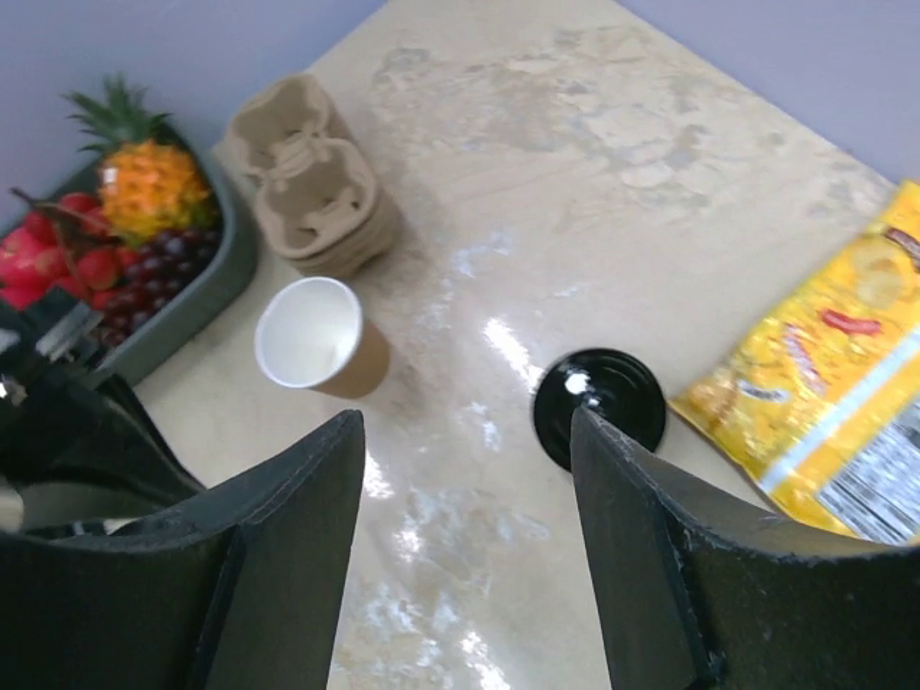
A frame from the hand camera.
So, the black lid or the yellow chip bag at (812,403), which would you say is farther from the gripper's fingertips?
yellow chip bag
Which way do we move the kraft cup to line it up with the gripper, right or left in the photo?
right
